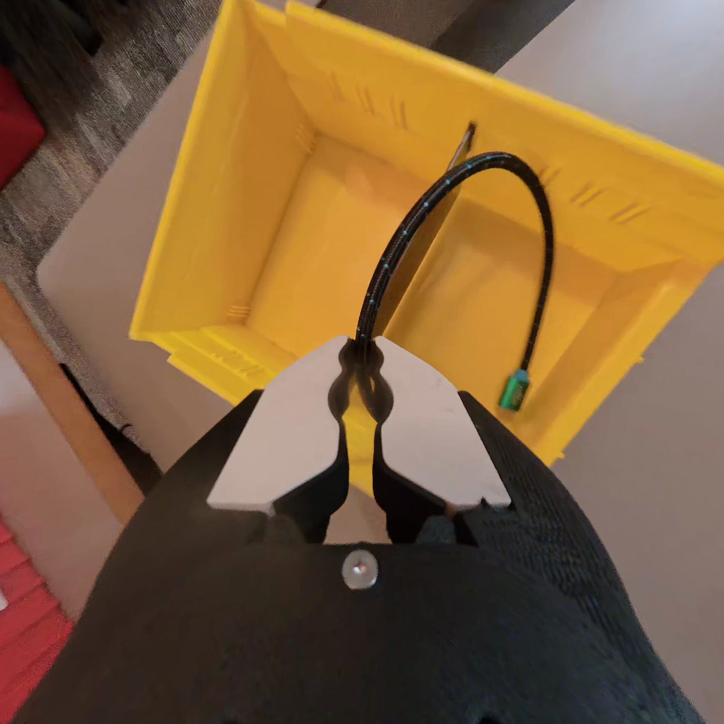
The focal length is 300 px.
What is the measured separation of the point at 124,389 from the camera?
361 millimetres

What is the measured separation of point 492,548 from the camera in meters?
0.06

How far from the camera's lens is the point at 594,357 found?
195 millimetres

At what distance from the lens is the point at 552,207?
7.44 inches

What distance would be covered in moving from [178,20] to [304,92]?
4.464 feet

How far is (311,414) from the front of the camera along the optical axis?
0.282ft

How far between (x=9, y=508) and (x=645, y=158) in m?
0.63

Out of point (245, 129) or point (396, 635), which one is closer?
point (396, 635)

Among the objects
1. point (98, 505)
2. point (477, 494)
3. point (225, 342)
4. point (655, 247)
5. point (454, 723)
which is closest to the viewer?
point (454, 723)

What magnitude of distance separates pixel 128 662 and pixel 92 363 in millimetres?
442

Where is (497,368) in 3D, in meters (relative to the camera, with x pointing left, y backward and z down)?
(-0.110, -0.247, 0.005)

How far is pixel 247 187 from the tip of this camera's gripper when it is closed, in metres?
0.17

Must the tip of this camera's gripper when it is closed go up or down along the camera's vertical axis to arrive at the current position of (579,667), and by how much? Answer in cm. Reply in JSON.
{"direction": "down", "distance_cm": 5.0}

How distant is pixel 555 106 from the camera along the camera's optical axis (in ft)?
0.43

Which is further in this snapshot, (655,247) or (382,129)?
(382,129)

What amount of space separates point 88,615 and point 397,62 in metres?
0.22

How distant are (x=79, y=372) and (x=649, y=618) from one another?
0.64 meters

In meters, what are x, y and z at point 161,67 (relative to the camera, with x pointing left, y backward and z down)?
(0.695, -1.052, -1.019)

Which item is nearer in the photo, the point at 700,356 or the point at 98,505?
the point at 700,356

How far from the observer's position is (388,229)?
25.2cm

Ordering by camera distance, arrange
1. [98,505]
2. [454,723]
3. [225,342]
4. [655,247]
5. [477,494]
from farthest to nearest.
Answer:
1. [98,505]
2. [225,342]
3. [655,247]
4. [477,494]
5. [454,723]

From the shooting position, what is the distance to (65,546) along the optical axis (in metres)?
0.34

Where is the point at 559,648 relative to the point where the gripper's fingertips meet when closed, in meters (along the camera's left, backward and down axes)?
(-0.028, 0.102, 0.049)

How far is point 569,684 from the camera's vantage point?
0.128 ft

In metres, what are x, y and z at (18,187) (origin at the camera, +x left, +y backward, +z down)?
(1.481, -1.309, -0.750)

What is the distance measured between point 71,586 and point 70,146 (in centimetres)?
163.1

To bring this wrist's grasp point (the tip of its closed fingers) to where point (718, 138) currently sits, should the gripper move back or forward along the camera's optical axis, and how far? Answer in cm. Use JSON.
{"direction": "forward", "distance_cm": 4.9}
